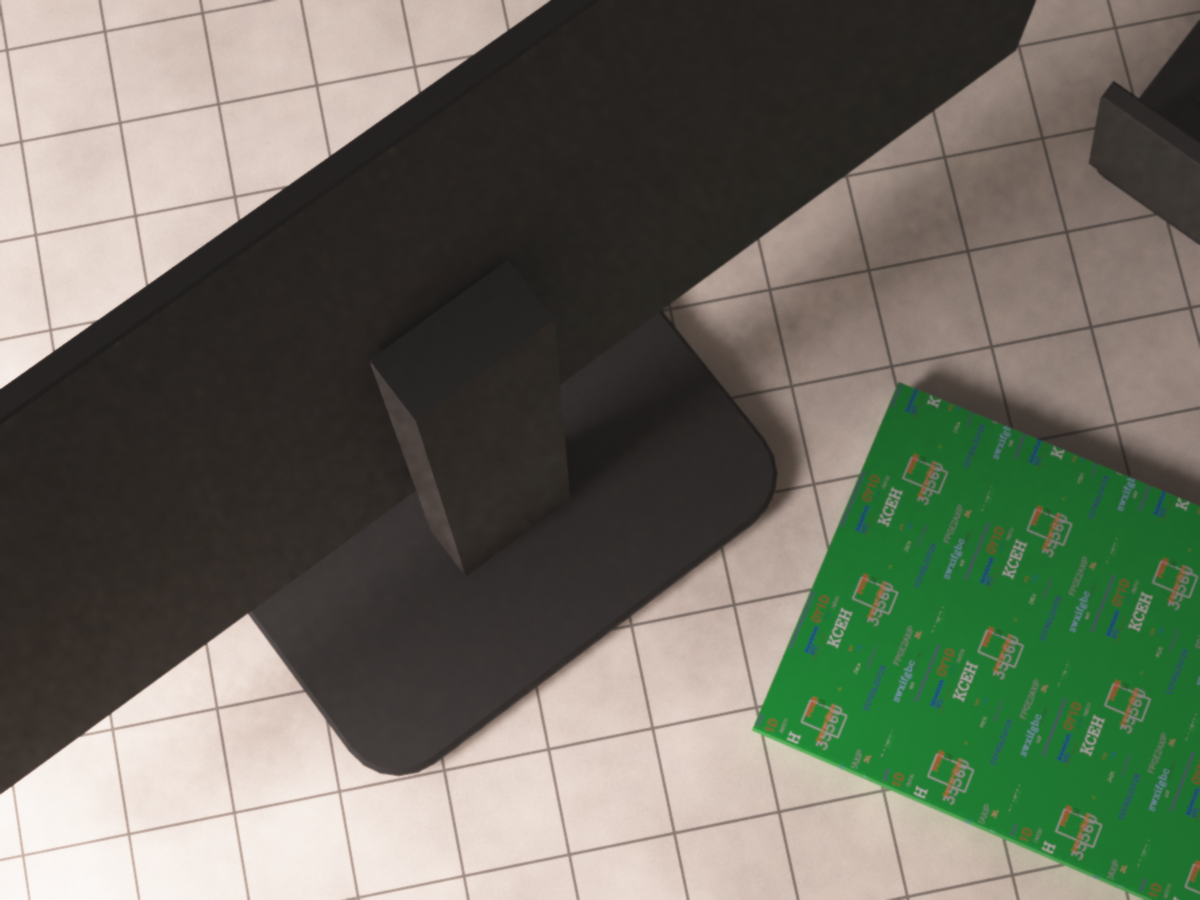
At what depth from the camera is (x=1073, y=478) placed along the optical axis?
1.051m

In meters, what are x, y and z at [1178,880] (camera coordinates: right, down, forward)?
(0.236, 0.176, 1.012)

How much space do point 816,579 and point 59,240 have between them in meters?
0.364

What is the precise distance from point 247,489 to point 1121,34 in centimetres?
49.5

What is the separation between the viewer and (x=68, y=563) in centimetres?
76.4

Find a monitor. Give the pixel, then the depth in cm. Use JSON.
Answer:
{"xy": [445, 375], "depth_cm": 78.5}

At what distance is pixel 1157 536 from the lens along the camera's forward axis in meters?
1.045

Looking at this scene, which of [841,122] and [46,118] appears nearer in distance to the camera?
[841,122]

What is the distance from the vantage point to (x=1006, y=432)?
1056 millimetres

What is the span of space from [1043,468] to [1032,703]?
101mm

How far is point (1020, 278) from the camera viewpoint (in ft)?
3.555

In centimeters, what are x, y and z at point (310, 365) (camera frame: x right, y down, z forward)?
(-8.8, -2.6, 75.7)

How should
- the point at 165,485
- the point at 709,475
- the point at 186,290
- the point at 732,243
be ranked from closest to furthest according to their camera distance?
the point at 186,290 → the point at 165,485 → the point at 732,243 → the point at 709,475

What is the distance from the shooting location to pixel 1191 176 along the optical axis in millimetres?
930

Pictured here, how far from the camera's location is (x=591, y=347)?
3.185ft

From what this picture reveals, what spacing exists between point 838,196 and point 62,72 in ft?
1.151

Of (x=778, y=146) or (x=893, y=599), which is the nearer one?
(x=778, y=146)

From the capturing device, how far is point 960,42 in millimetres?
948
